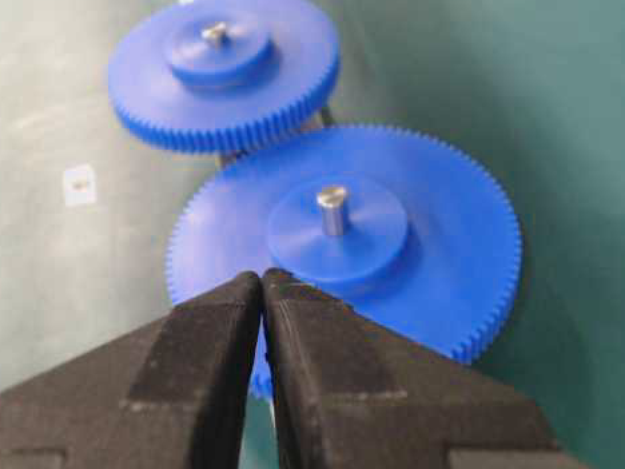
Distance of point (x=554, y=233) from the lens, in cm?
42.1 centimeters
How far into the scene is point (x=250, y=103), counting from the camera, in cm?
40.3 centimeters
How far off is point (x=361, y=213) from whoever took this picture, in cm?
36.1 centimeters
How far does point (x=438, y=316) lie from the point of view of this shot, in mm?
335 millimeters
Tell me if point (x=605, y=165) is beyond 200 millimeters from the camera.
yes
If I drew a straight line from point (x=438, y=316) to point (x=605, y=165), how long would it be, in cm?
16.2 centimeters
